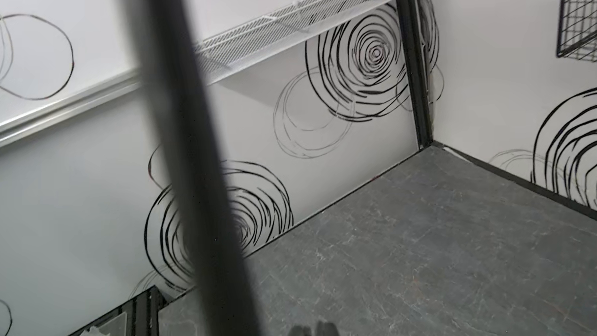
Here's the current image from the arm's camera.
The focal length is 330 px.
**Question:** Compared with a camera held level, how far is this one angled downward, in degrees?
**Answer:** 30

